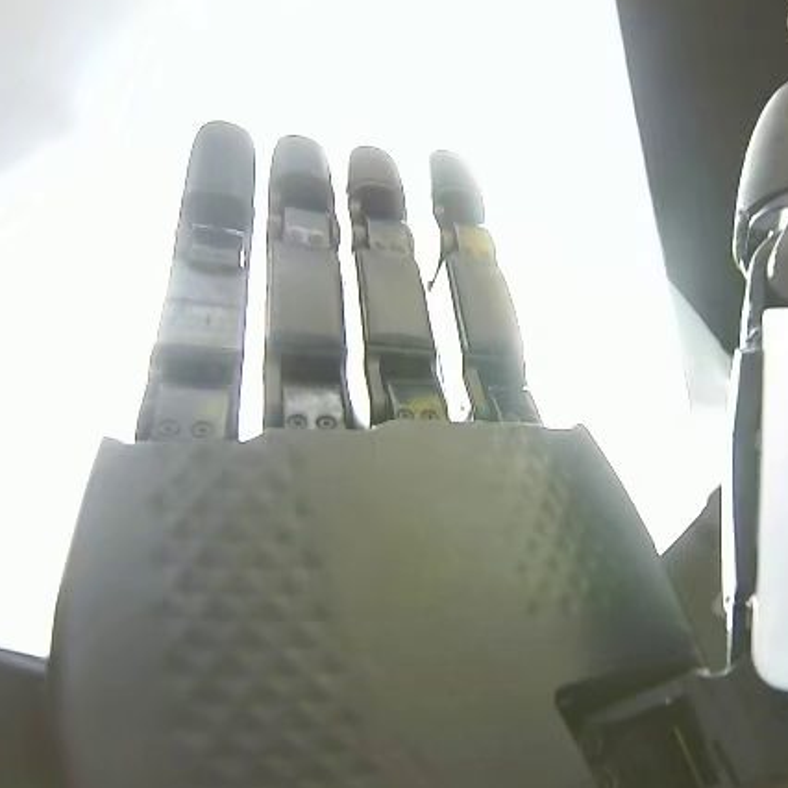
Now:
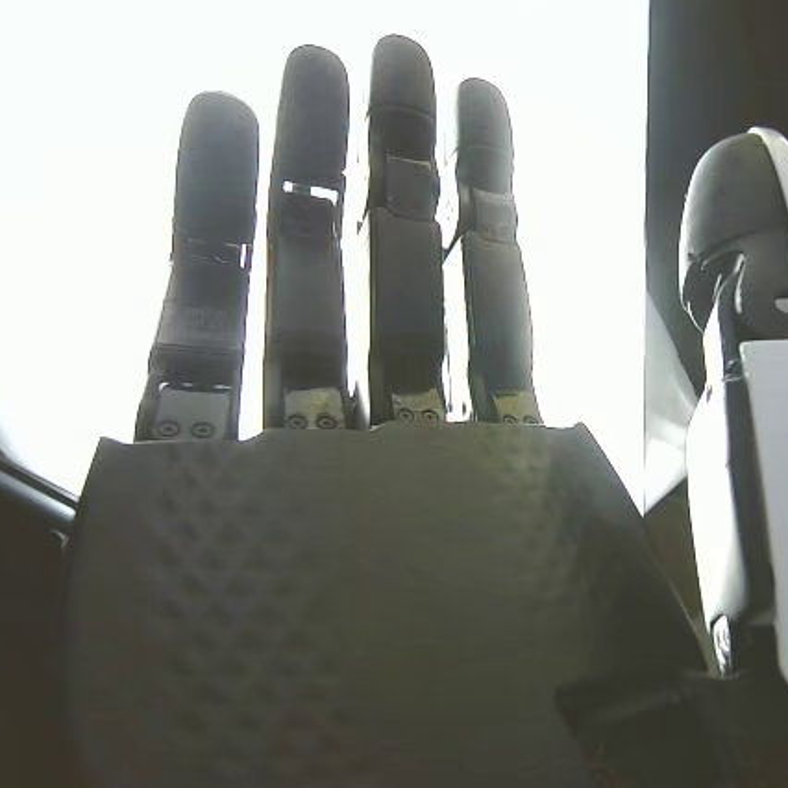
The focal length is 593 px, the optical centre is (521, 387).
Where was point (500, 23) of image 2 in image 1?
[442, 94]
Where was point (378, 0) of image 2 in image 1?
[292, 132]
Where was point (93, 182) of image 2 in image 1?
[63, 439]
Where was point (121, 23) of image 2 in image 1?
[25, 280]
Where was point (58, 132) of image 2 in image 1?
[10, 409]
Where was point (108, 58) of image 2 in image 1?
[27, 320]
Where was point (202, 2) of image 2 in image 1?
[100, 222]
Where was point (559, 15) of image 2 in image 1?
[512, 54]
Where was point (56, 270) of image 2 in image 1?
[62, 527]
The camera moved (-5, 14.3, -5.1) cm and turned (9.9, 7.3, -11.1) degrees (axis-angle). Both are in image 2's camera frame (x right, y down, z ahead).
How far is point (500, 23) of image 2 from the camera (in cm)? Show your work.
Same point in image 1: (442, 94)
Lens distortion: too large to triangulate
Depth by eye ≈ 42.9 cm
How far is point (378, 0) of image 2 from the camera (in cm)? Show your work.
Same point in image 1: (292, 132)
Lens distortion: too large to triangulate
Depth by eye ≈ 37.8 cm
